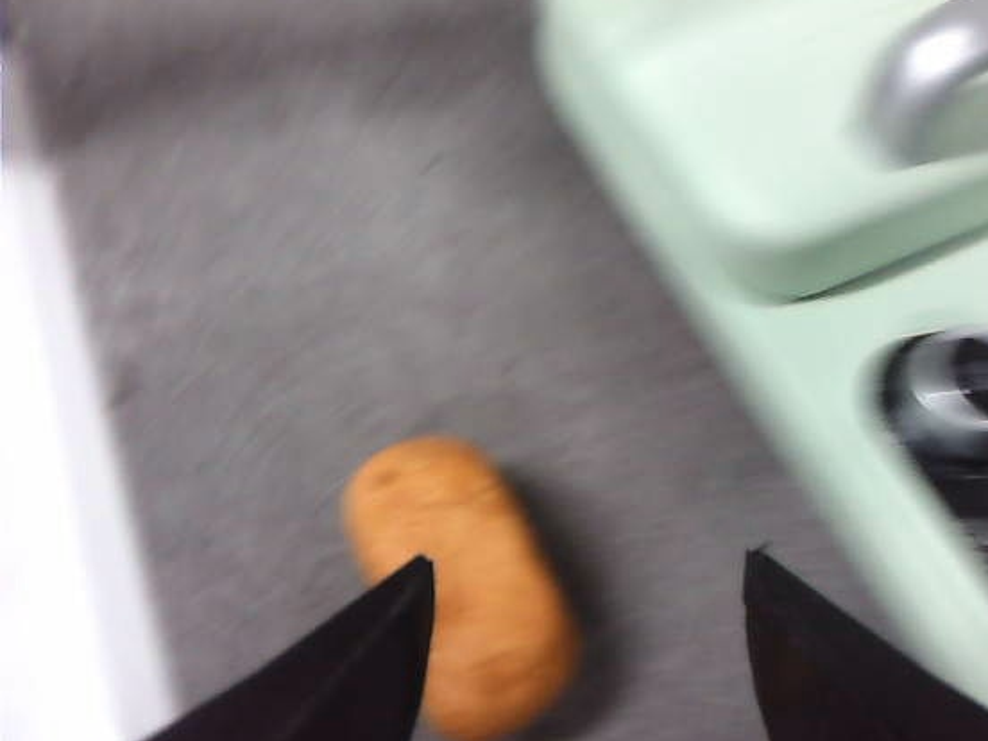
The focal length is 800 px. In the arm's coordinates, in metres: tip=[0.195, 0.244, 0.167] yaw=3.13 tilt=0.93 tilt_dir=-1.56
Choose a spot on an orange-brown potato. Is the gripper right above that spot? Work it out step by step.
Orange-brown potato: at (432, 498)
Where the gripper would land: (603, 735)
Error right in the picture ≈ -0.050 m
Error up in the picture ≈ 0.058 m
Picture right, in the arm's axes = (cos(yaw), sin(yaw)) = (cos(3.13), sin(3.13)) = (-1.000, 0.012)
Picture up, in the arm's axes = (-sin(yaw), cos(yaw)) = (-0.012, -1.000)
Move = error right × picture right + error up × picture up = -0.050 × (-1.000, 0.012) + 0.058 × (-0.012, -1.000) = (0.049, -0.059) m
Goal = tip + move = (0.195, 0.244) + (0.049, -0.059) = (0.244, 0.185) m
Distance to move = √(0.049² + (-0.059)²) = 0.077 m
Lined up (within 0.02 m)? 0.077 ≥ 0.02, so no
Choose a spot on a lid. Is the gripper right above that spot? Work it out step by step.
Lid: at (852, 113)
Where the gripper would land: (603, 735)
Error right in the picture ≈ 0.076 m
Error up in the picture ≈ 0.155 m
Picture right, in the arm's axes = (cos(yaw), sin(yaw)) = (cos(3.13), sin(3.13)) = (-1.000, 0.012)
Picture up, in the arm's axes = (-sin(yaw), cos(yaw)) = (-0.012, -1.000)
Move = error right × picture right + error up × picture up = 0.076 × (-1.000, 0.012) + 0.155 × (-0.012, -1.000) = (-0.078, -0.154) m
Goal = tip + move = (0.195, 0.244) + (-0.078, -0.154) = (0.117, 0.090) m
Distance to move = √((-0.078)² + (-0.154)²) = 0.173 m
Lined up (within 0.02 m)? 0.173 ≥ 0.02, so no
